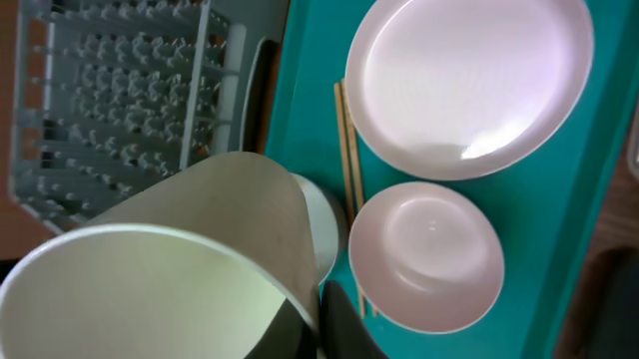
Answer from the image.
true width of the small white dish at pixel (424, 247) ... 4.7 in
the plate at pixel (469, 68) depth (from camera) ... 10.7 in
